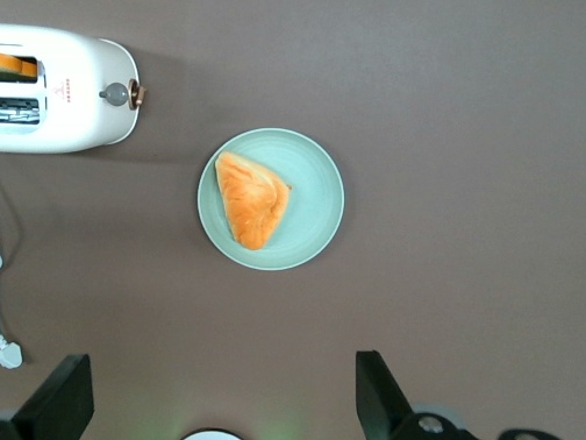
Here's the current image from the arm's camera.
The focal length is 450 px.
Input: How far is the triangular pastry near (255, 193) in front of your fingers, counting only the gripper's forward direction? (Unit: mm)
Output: approx. 433 mm
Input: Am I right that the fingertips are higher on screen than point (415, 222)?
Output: no
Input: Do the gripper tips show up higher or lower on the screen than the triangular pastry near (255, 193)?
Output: lower
